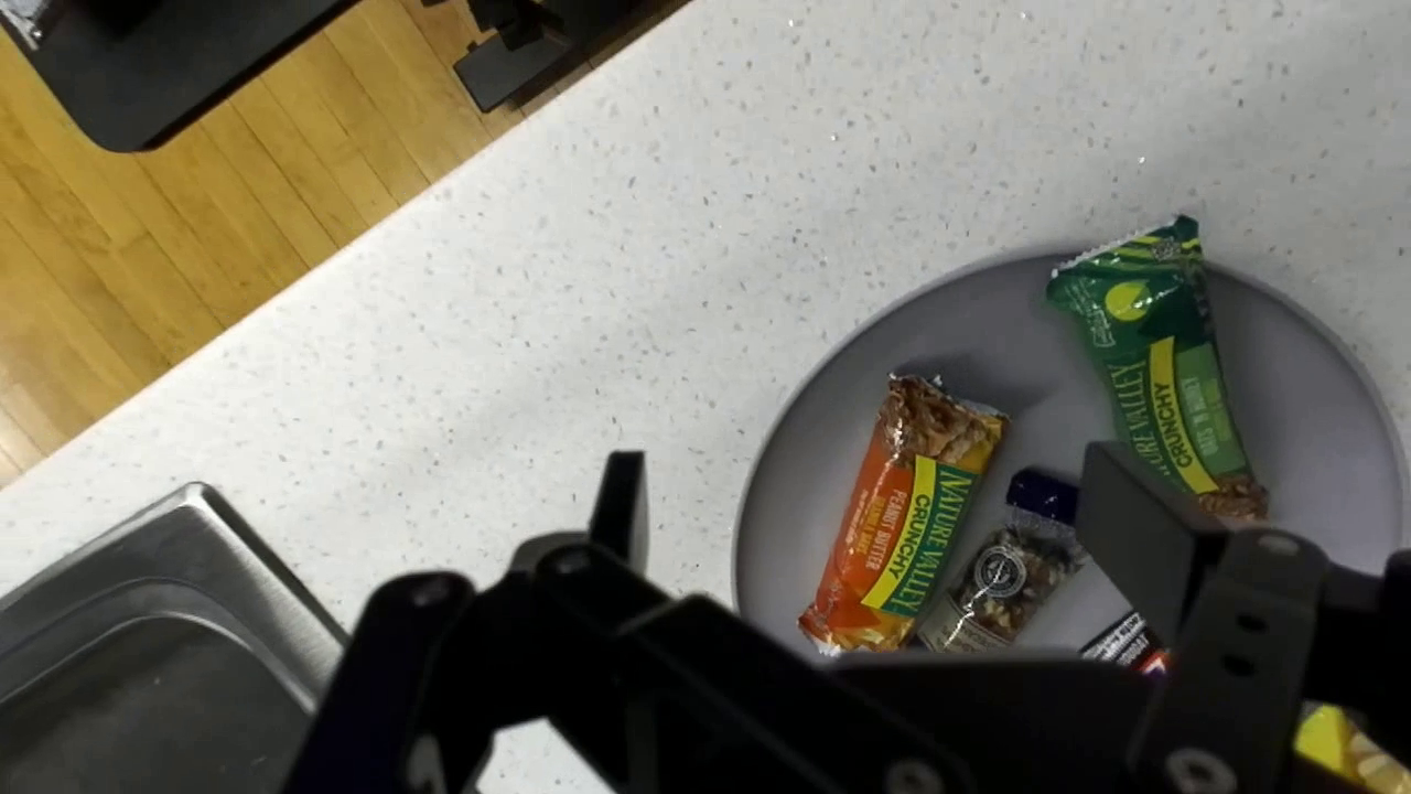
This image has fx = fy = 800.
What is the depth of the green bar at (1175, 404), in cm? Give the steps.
Actual size ≈ 10.1 cm
Edge pixels: (1115, 243), (1208, 493)
Size in pixels = sqrt((1208 - 1115)^2 + (493 - 243)^2) = 267 px
Depth = focal length * actual size / size in pixels = 800 * 10.1 / 267 = 30.3 cm
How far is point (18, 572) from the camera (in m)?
0.376
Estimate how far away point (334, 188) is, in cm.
118.7
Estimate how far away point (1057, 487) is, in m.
0.320
